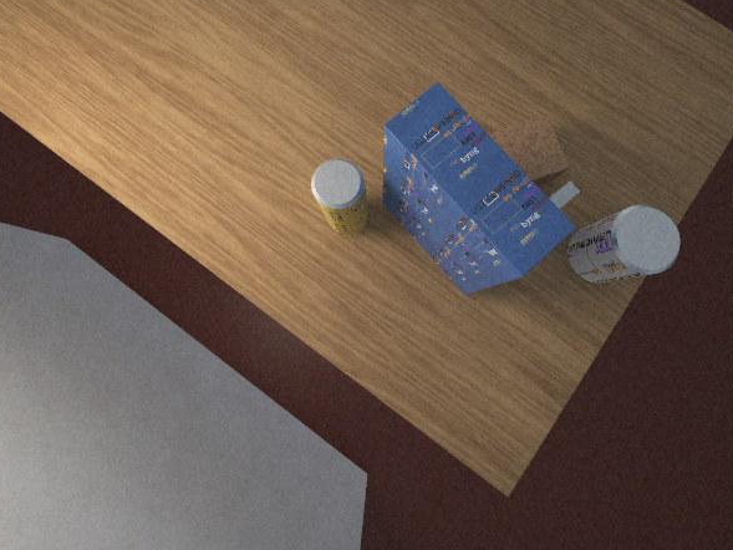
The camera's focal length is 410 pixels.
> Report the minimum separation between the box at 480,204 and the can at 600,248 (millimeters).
about 91 mm
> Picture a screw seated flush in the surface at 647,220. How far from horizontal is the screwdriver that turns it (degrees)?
about 90°
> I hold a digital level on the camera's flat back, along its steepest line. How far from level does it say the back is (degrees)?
about 7°
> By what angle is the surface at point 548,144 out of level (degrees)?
about 0°
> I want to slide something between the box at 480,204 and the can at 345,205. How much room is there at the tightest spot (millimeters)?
about 21 mm
